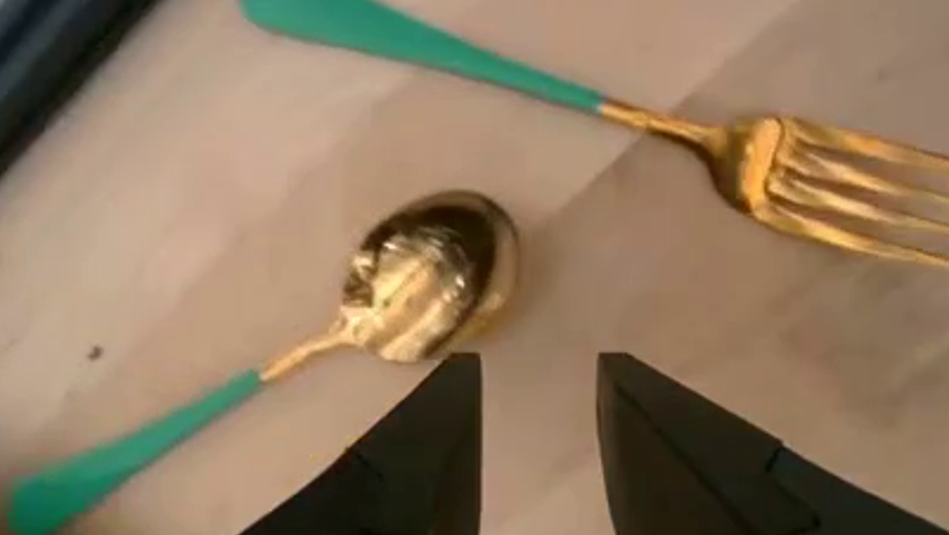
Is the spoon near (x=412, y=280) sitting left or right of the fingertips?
left
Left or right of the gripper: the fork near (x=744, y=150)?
right
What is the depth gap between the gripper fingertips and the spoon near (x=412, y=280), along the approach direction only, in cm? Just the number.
6.1
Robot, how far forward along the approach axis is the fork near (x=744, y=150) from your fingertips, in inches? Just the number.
2.3
